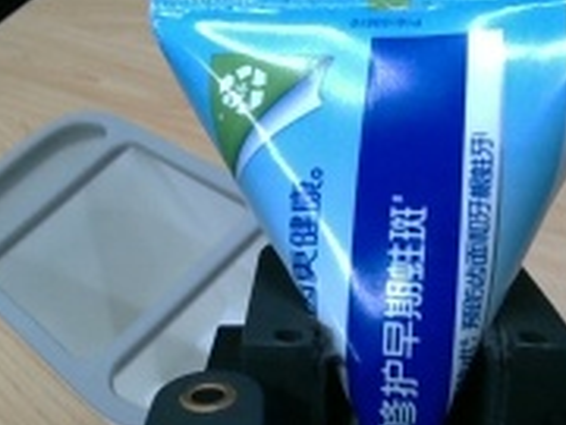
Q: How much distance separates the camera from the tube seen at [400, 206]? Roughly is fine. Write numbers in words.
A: eight centimetres
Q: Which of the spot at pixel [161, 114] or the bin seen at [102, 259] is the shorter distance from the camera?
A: the bin seen at [102, 259]
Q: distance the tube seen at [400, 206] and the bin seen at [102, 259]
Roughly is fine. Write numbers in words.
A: sixteen centimetres
